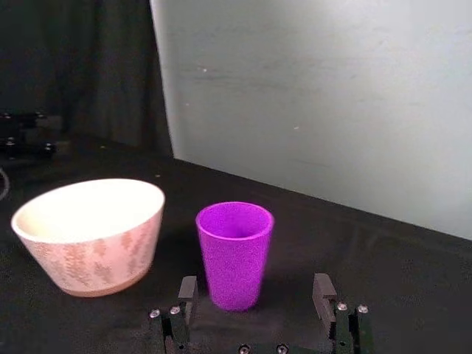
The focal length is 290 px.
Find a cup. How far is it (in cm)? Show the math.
Location: (234, 228)
Endpoints: (217, 306), (239, 202)
Span in the image = √((239 − 217)² + (306 − 202)²) = 106 px
Physical span ≈ 9.8 cm
Depth = focal length × physical span ÷ span in the image = 290 × 9.8 ÷ 106 = 26.8 cm
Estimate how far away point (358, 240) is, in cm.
37.3
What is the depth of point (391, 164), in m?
0.666
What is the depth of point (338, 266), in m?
0.332
